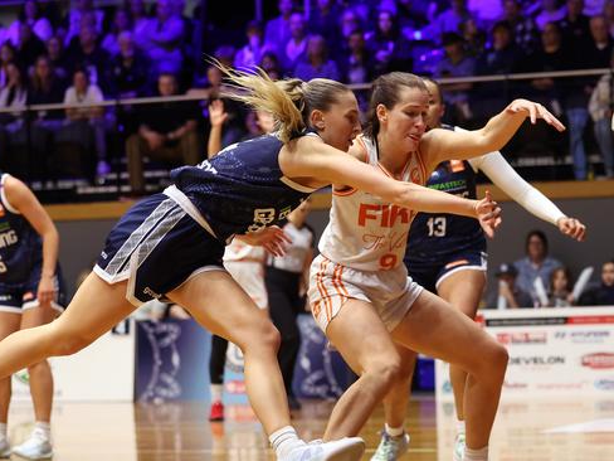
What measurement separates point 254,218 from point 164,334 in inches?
301

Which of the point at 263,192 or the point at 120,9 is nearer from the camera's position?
the point at 263,192

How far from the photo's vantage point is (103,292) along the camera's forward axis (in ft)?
15.4

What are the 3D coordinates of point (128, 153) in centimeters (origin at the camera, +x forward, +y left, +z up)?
(1339, 192, 83)

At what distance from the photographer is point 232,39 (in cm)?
1481

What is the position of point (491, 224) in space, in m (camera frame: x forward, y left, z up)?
(3.90, -0.58, 0.02)

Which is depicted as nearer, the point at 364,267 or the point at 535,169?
the point at 364,267

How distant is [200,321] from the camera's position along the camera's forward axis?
470 centimetres

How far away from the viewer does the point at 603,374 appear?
1073 cm

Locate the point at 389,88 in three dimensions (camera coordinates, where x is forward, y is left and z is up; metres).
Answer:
(4.74, -0.31, 0.54)

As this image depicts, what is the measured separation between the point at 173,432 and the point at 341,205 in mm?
4014

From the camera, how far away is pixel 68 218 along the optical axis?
45.8ft

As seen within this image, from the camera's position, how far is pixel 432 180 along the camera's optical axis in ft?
21.6

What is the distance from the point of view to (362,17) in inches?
540

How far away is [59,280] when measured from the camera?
7.30 meters

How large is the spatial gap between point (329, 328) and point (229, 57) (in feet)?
31.8

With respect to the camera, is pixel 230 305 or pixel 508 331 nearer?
pixel 230 305

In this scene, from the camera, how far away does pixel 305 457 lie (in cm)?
413

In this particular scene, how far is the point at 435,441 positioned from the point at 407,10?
738 centimetres

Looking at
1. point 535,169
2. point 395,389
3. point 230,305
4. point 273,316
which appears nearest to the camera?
point 230,305

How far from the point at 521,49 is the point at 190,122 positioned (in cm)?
351

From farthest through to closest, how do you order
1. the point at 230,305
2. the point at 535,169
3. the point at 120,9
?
1. the point at 120,9
2. the point at 535,169
3. the point at 230,305

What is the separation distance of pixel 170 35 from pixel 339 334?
411 inches
